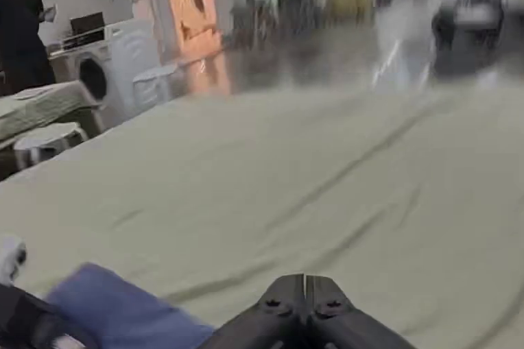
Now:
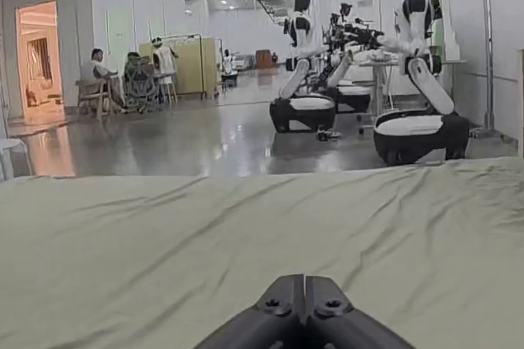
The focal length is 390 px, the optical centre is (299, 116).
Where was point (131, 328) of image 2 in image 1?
[296, 265]
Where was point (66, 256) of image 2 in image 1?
[221, 177]
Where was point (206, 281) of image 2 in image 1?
[391, 205]
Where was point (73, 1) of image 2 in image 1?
out of view
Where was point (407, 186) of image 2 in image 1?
out of view
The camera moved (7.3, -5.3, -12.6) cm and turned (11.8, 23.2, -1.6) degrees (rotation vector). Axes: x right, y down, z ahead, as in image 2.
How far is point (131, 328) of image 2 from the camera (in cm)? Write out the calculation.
Match in image 1: (296, 265)
Lens distortion: too large to triangulate
Depth ~ 49.1 cm
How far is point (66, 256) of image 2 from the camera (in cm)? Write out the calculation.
Match in image 1: (221, 177)
Lens distortion: too large to triangulate
Depth ~ 69.8 cm
